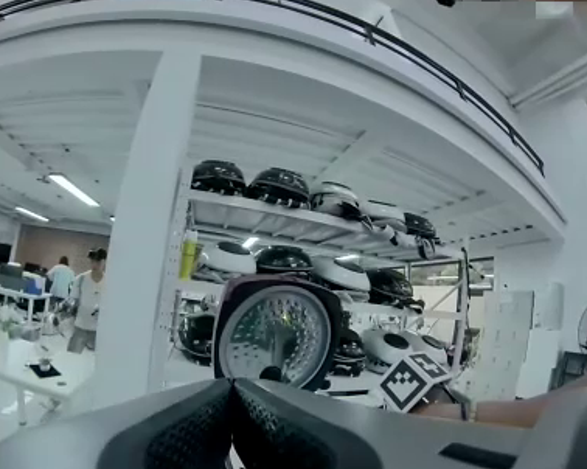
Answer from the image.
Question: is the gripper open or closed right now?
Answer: closed, tips together

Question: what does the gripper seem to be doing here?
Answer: holding up a round, dimpled silvery object

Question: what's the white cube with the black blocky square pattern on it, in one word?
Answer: marker

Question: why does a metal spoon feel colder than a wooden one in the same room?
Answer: metal conducts heat away from your hand faster than wood does.

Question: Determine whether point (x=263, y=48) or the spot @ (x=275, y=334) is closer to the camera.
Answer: The spot @ (x=275, y=334) is the nearer one.

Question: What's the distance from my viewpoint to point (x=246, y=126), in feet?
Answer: The camera is 6.9 ft from point (x=246, y=126).

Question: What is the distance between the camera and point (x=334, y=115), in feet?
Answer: The depth is 5.4 ft.

